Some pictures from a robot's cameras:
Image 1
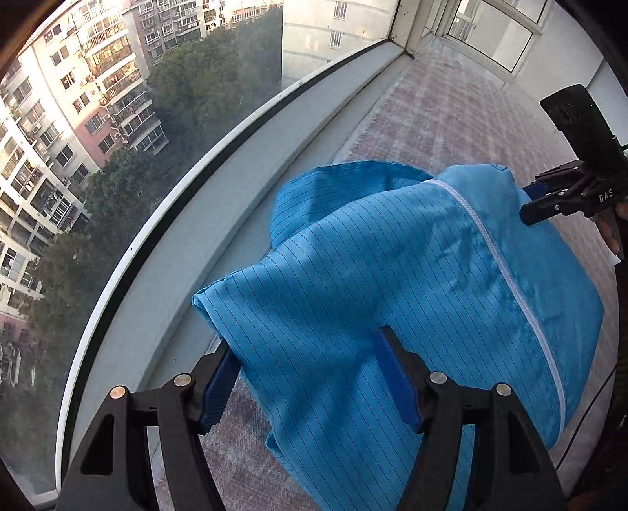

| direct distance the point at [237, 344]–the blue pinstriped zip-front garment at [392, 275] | 0.087 metres |
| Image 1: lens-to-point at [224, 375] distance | 0.084 metres |
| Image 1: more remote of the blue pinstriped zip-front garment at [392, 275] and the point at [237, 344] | the blue pinstriped zip-front garment at [392, 275] |
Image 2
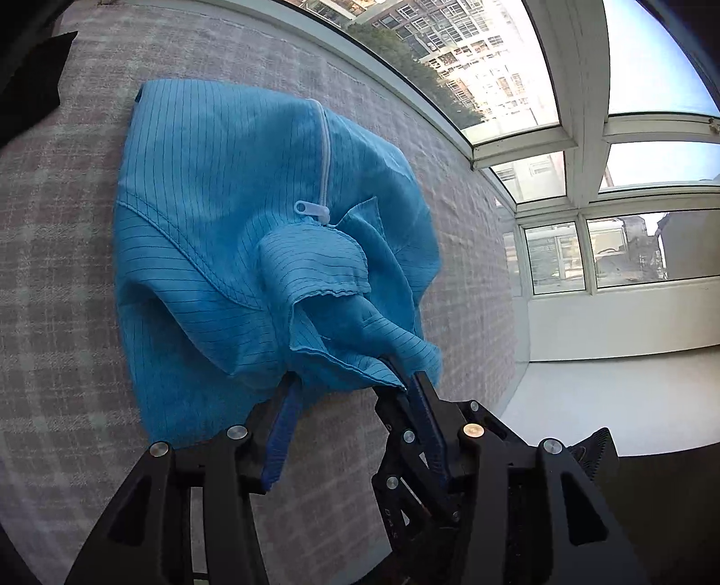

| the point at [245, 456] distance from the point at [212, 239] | 0.119 metres |
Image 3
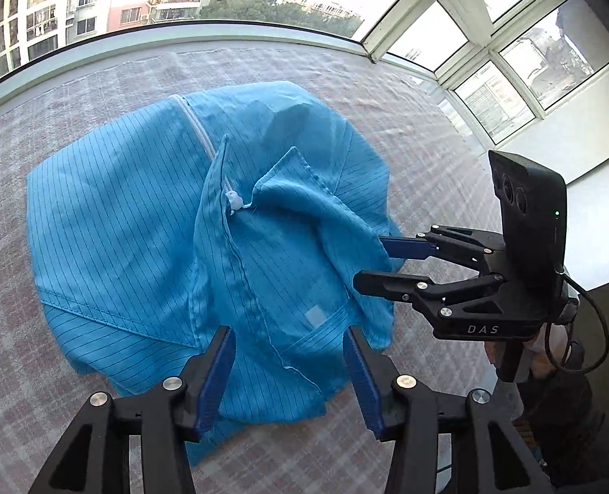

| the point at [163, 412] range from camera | 0.058 metres |
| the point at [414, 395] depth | 0.069 metres |
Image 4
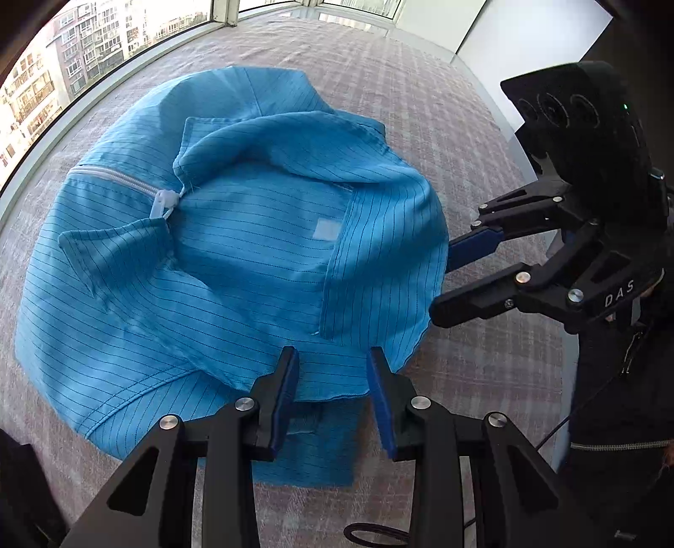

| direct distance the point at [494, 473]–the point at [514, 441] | 0.016 metres |
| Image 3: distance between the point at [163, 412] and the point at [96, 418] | 0.023 metres |
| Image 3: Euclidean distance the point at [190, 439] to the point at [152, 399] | 0.017 metres |
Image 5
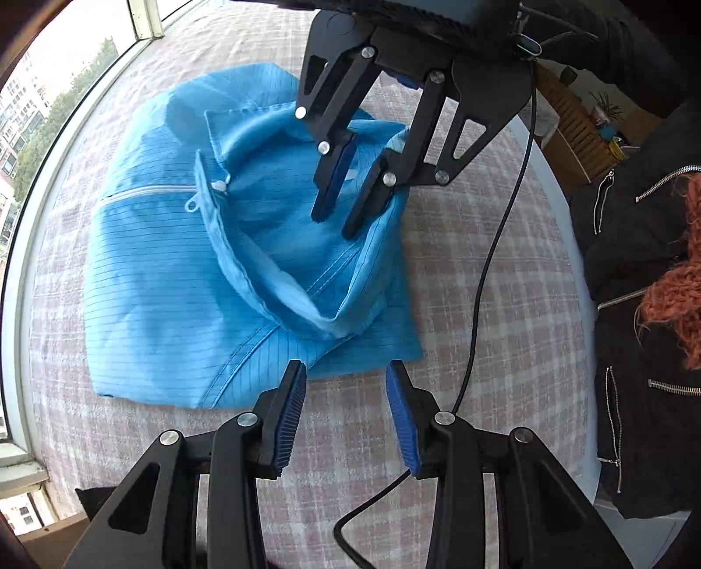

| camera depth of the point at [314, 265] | 0.177 metres |
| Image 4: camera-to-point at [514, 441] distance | 0.056 metres |
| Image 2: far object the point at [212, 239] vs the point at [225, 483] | the point at [212, 239] |
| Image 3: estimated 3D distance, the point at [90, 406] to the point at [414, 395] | 0.104 metres |
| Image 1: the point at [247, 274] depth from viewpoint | 0.106 metres |
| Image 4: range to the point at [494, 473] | 0.048 metres |
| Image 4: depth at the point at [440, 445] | 0.060 metres |
